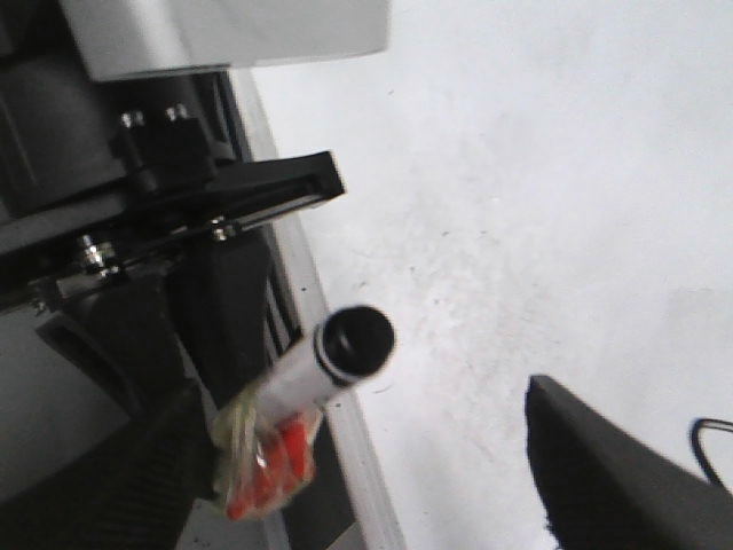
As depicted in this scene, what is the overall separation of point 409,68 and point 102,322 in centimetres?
28.2

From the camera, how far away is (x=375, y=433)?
0.295 m

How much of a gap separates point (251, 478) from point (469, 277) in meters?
0.181

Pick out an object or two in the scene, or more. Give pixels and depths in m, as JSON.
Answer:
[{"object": "board", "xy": [515, 172], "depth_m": 0.302}]

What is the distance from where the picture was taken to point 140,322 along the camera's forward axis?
14.6 cm

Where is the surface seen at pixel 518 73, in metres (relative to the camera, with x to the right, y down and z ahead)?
(0.084, -0.108, 0.321)

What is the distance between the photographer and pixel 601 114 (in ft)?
0.942

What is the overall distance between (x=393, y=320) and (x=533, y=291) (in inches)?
3.06

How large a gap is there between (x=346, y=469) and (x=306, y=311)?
0.314ft

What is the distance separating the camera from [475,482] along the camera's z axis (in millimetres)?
262

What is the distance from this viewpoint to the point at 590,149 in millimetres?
285

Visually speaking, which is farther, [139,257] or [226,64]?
[139,257]

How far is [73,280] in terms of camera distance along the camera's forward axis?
0.140 metres

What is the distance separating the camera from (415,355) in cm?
29.8

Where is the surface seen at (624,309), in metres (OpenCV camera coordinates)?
(0.114, 0.021, 0.253)

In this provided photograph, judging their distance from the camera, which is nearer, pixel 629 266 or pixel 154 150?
pixel 154 150

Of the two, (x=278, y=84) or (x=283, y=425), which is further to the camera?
(x=278, y=84)

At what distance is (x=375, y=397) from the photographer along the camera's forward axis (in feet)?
0.989
